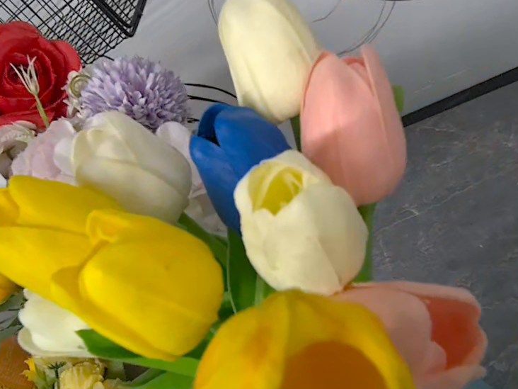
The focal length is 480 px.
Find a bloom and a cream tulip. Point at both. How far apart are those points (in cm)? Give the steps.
Bloom: pixel (302, 224), depth ≈ 11.2 cm
Cream tulip: pixel (127, 163), depth ≈ 16.0 cm
Gap across the image ≈ 5.9 cm
Depth gap = 16.0 - 11.2 = 4.8 cm
Total distance = √(gap across the image² + depth gap²) = √(5.9² + 4.8²) = 7.6 cm
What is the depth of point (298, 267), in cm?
11.8
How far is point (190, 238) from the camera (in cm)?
13.7
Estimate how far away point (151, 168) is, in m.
0.164
